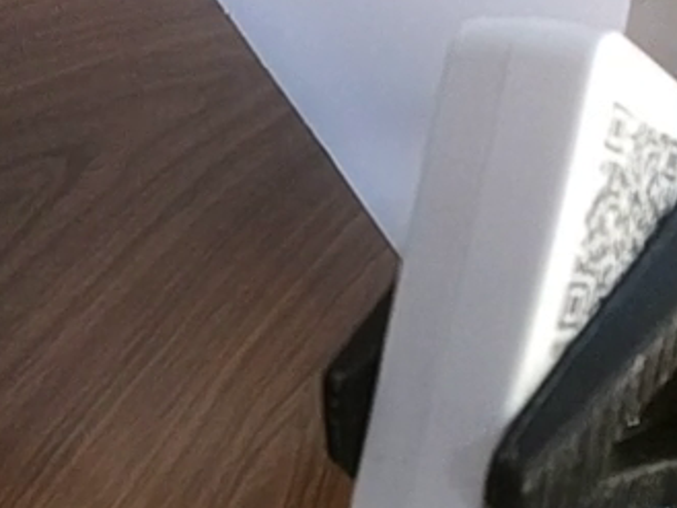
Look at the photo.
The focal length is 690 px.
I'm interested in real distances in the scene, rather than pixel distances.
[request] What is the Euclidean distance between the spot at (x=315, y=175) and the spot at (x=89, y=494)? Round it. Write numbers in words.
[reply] thirteen inches
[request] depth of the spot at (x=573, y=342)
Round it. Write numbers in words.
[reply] three inches
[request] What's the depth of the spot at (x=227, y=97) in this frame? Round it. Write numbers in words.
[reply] nineteen inches
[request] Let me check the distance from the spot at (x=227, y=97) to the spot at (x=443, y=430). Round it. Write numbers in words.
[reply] seventeen inches
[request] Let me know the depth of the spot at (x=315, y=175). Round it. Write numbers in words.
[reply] twenty-one inches
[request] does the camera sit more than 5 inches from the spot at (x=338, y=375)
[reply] no
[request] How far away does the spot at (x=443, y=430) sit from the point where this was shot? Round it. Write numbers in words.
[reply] three inches
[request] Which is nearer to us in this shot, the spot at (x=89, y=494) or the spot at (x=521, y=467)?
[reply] the spot at (x=521, y=467)
